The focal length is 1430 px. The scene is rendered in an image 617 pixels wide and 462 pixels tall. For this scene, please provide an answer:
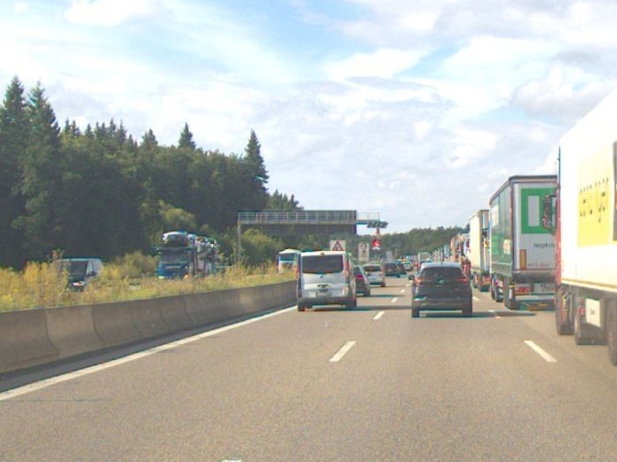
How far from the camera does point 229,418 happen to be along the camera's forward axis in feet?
47.9

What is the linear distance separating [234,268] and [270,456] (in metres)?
40.2

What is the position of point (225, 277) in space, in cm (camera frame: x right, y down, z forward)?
(-273, 151, 4853)

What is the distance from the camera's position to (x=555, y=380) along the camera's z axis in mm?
18546

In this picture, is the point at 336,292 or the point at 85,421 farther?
the point at 336,292

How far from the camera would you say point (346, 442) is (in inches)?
492

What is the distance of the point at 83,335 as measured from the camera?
27.2 meters

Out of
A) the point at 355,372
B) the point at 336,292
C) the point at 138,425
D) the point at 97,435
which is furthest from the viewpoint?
the point at 336,292

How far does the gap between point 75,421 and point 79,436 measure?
1.49 m

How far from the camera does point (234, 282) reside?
49506mm

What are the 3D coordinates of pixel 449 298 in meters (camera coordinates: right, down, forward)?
(4.01, 1.84, 40.63)

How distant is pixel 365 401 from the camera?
634 inches

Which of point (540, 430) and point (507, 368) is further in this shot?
point (507, 368)

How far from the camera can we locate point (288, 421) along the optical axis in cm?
1410

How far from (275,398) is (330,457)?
17.0ft

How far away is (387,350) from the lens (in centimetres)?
2555

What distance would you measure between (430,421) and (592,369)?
7.18m

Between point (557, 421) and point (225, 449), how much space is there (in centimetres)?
362

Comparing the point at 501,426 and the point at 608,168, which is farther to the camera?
the point at 608,168

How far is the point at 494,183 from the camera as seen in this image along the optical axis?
43756 mm

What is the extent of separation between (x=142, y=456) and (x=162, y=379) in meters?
7.93

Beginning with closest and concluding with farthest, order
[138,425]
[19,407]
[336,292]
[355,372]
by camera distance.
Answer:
[138,425] < [19,407] < [355,372] < [336,292]

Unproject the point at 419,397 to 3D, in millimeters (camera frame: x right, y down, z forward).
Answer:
(1282, 1853, 16584)
